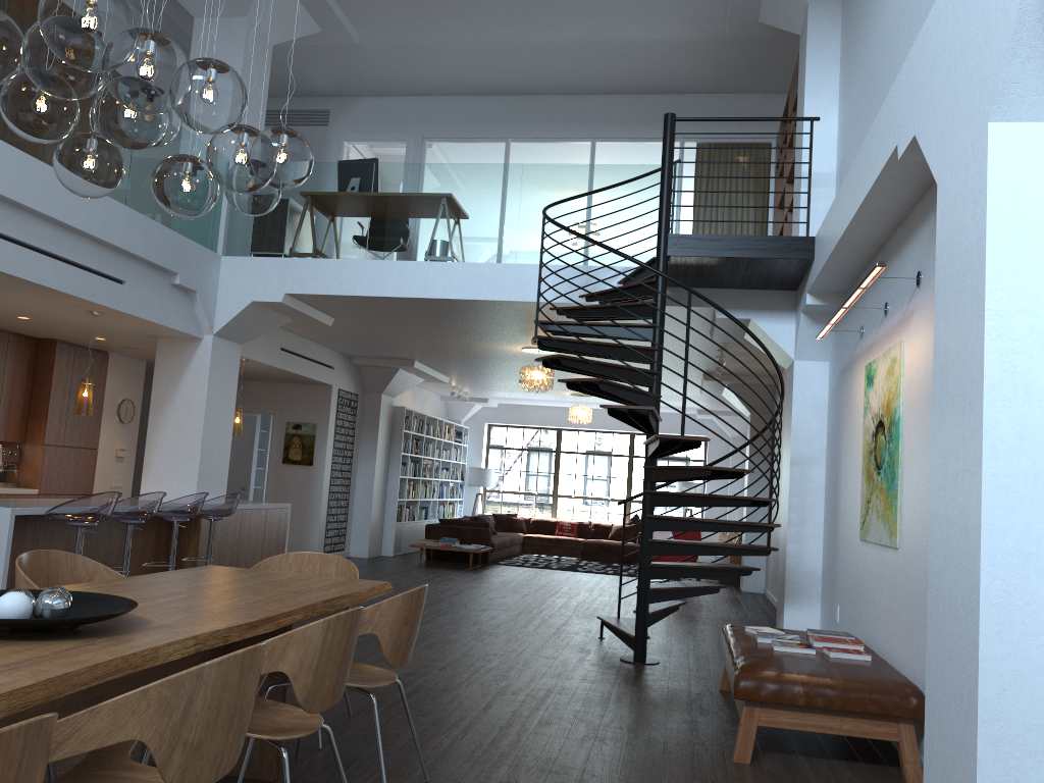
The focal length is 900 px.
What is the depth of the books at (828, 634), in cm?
564.6
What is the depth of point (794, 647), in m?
5.073
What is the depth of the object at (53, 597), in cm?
272.8
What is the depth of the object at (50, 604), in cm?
263.6
